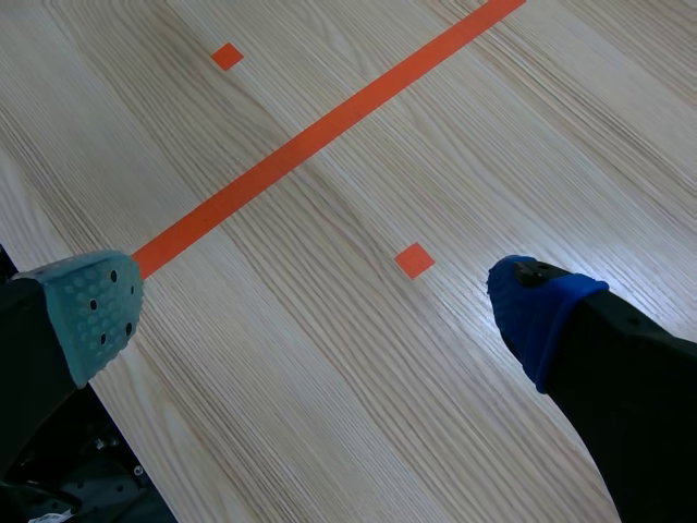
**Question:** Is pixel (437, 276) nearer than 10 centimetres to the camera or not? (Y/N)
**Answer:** N

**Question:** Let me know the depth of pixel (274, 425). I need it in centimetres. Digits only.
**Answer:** 25.6

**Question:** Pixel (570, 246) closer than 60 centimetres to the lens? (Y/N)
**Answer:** Y

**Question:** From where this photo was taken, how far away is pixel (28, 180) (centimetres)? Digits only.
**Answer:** 30.3

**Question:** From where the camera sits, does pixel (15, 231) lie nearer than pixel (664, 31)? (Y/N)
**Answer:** Y

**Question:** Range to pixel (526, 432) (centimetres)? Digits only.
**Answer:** 25.5

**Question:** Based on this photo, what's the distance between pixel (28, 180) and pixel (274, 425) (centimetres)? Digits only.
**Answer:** 24.9

